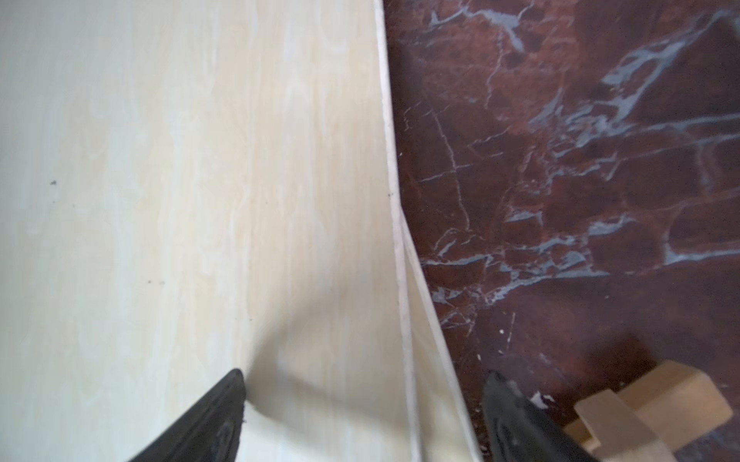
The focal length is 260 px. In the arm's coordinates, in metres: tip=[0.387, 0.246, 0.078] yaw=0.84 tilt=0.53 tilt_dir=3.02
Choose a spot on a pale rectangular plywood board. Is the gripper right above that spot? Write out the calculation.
Pale rectangular plywood board: pixel (201, 246)
Spot straight below the gripper: (363, 380)
Error right in the image ≈ -0.071 m
Error up in the image ≈ 0.044 m
Image right, in the arm's axes = (cos(yaw), sin(yaw)) = (cos(0.84), sin(0.84)) = (0.667, 0.745)
Image up, in the arm's axes = (-sin(yaw), cos(yaw)) = (-0.745, 0.667)
Move = error right × image right + error up × image up = -0.071 × (0.667, 0.745) + 0.044 × (-0.745, 0.667) = (-0.080, -0.024) m
New position = tip + move = (0.387, 0.246) + (-0.080, -0.024) = (0.307, 0.222) m
Length of the move = √((-0.080)² + (-0.024)²) = 0.084 m
Lined up (within 0.02 m)? 0.084 ≥ 0.02, so no
